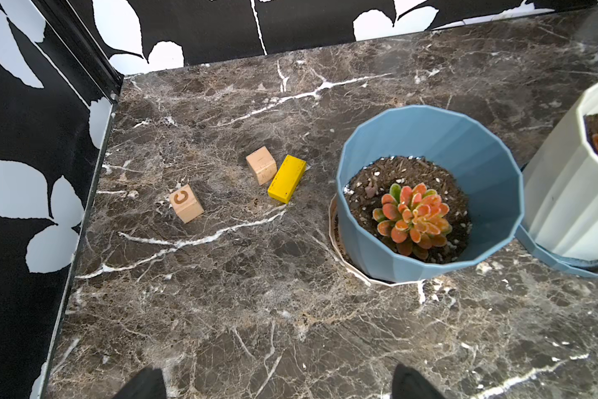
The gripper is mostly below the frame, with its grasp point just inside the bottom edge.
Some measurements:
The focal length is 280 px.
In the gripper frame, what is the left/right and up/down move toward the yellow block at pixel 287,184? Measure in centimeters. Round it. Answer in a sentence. You'd move 1cm to the right and 4cm down.
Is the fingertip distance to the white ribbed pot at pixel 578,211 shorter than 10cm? no
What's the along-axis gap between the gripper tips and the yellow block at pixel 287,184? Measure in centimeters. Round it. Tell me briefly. 28cm from the fingertips.
